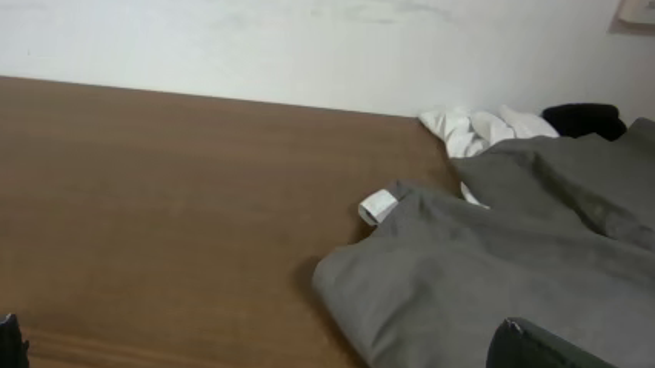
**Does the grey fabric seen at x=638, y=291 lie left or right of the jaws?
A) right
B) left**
A) right

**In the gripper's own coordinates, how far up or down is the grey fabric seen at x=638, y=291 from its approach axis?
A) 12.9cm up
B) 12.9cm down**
B) 12.9cm down

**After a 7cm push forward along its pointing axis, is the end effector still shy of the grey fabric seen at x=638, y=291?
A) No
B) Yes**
B) Yes

